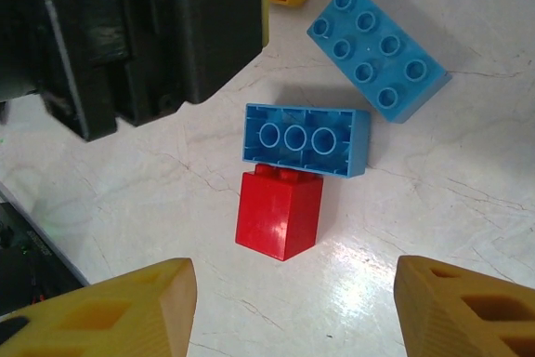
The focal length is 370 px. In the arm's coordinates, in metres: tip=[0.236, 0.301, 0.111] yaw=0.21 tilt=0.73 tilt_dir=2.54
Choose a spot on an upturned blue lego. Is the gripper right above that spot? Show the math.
Upturned blue lego: pixel (306, 138)
Where the gripper would land: (401, 219)
Offset right in the image ≈ -0.039 m
Offset up in the image ≈ 0.040 m
Image right, in the arm's axes = (cos(yaw), sin(yaw)) = (cos(0.21), sin(0.21)) = (0.978, 0.208)
Image up, in the arm's axes = (-sin(yaw), cos(yaw)) = (-0.208, 0.978)
Move = offset right × image right + offset up × image up = -0.039 × (0.978, 0.208) + 0.040 × (-0.208, 0.978) = (-0.046, 0.031) m
New position = tip + move = (0.236, 0.301) + (-0.046, 0.031) = (0.190, 0.332) m
Length of the move = √((-0.046)² + 0.031²) = 0.055 m
Lined up (within 0.02 m)? 0.055 ≥ 0.02, so no
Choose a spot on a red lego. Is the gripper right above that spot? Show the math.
Red lego: pixel (280, 213)
Where the gripper would land: (401, 219)
Offset right in the image ≈ -0.049 m
Offset up in the image ≈ 0.003 m
Image right, in the arm's axes = (cos(yaw), sin(yaw)) = (cos(0.21), sin(0.21)) = (0.978, 0.208)
Image up, in the arm's axes = (-sin(yaw), cos(yaw)) = (-0.208, 0.978)
Move = offset right × image right + offset up × image up = -0.049 × (0.978, 0.208) + 0.003 × (-0.208, 0.978) = (-0.049, -0.007) m
New position = tip + move = (0.236, 0.301) + (-0.049, -0.007) = (0.187, 0.294) m
Length of the move = √((-0.049)² + (-0.007)²) = 0.049 m
Lined up (within 0.02 m)? 0.049 ≥ 0.02, so no
